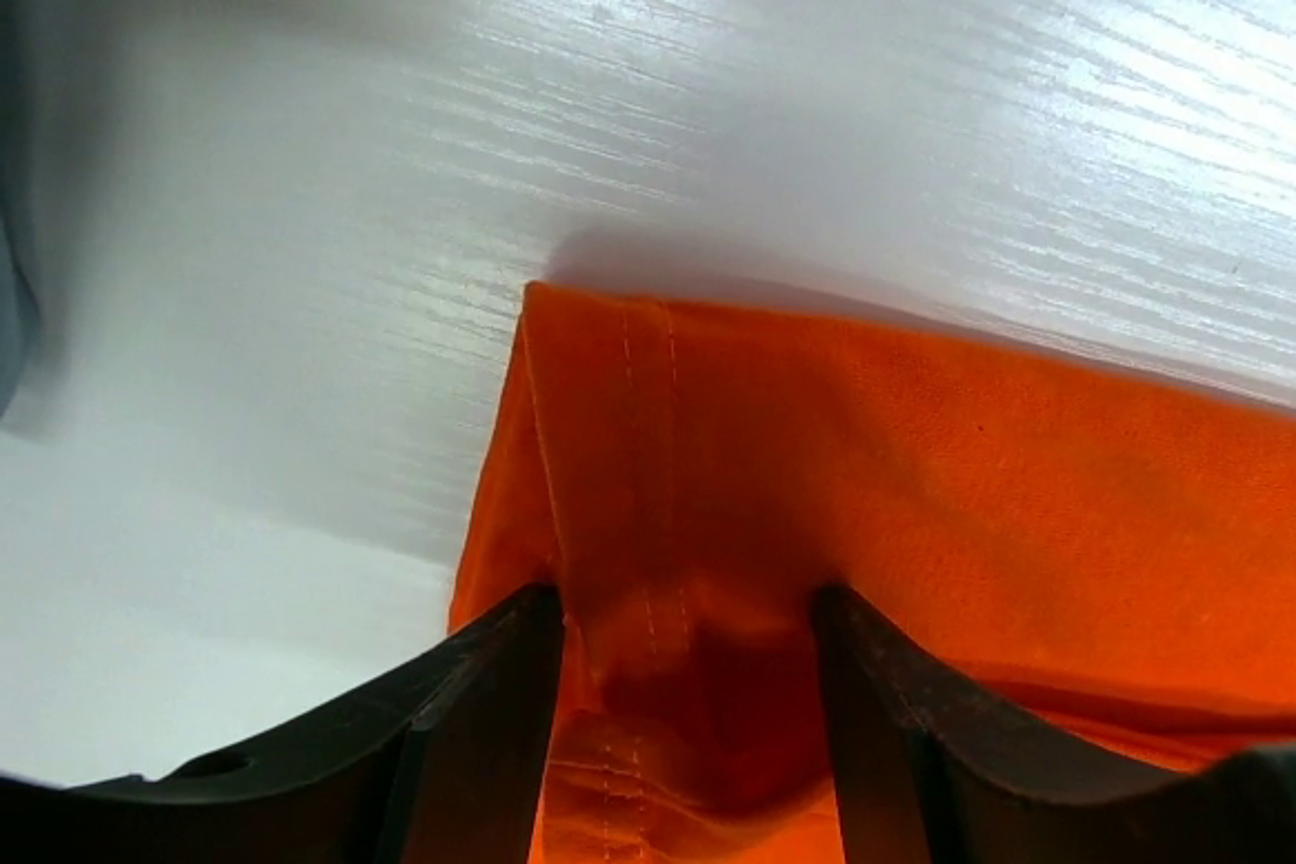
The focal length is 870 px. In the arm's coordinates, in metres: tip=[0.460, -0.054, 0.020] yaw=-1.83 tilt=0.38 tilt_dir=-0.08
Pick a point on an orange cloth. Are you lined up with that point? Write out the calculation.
Orange cloth: at (1179, 569)
Spot straight below the gripper: (683, 600)
Gap right in the image ≈ 0.078 m
Gap up in the image ≈ 0.013 m
Image right, in the arm's axes = (cos(yaw), sin(yaw)) = (cos(-1.83), sin(-1.83)) = (-0.256, -0.967)
Image up, in the arm's axes = (-sin(yaw), cos(yaw)) = (0.967, -0.256)
Move = gap right × image right + gap up × image up = 0.078 × (-0.256, -0.967) + 0.013 × (0.967, -0.256) = (-0.007, -0.079) m
Target = tip + move = (0.460, -0.054) + (-0.007, -0.079) = (0.453, -0.133) m
Distance to move = √((-0.007)² + (-0.079)²) = 0.079 m
Lined up (within 0.02 m)? 0.079 ≥ 0.02, so no
